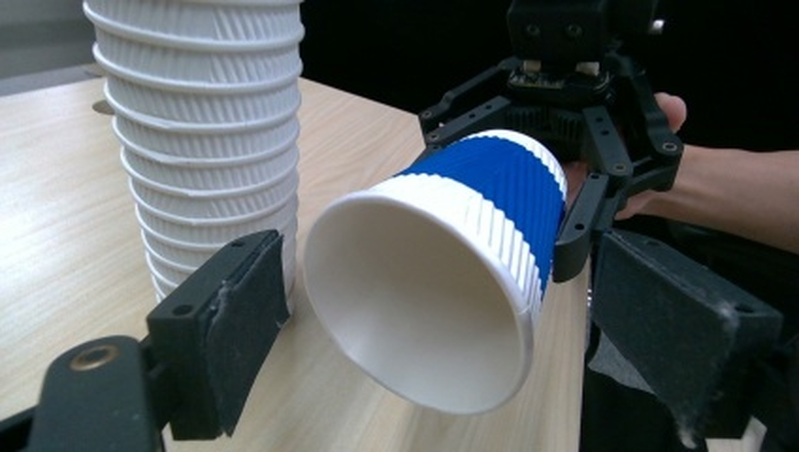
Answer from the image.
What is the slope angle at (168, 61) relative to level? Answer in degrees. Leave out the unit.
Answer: 86
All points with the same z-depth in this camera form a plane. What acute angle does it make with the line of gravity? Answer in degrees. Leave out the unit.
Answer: 35
